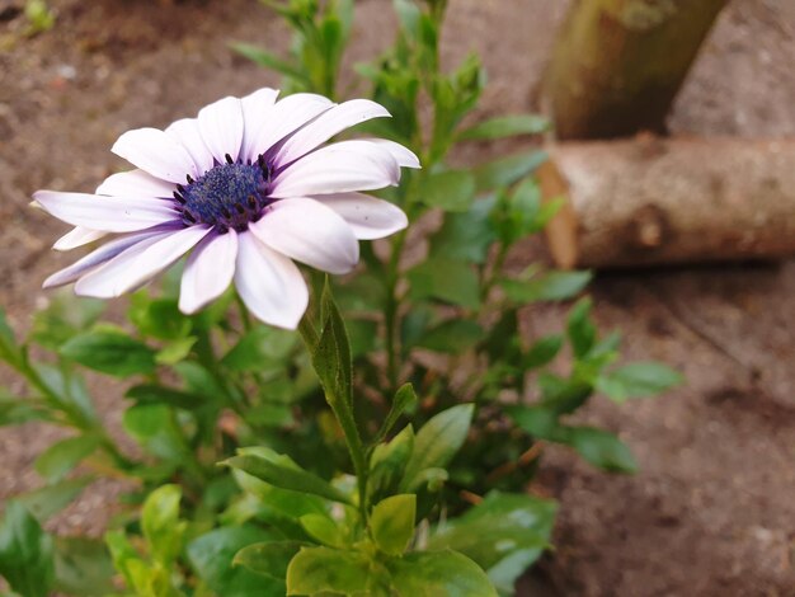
(1) How far is the green stem at x=342, y=419 from the green leaf at x=334, y=358?
Solution: 1.5 centimetres.
(2) Could you estimate how far the white flower at x=236, y=203 is from the camera?
A) 4.8 centimetres
B) 37.2 centimetres
C) 9.5 centimetres
D) 18.8 centimetres
Solution: D)
(3) How far from the point at x=88, y=268 is the flower disc floret at x=225, y=196?
A) 2.5 centimetres
B) 0.7 centimetres
C) 4.8 centimetres
D) 1.3 centimetres
Solution: A)
(4) Guess how far the green leaf at x=334, y=358 is from the lens.
A) 38.9 centimetres
B) 19.2 centimetres
Solution: B)
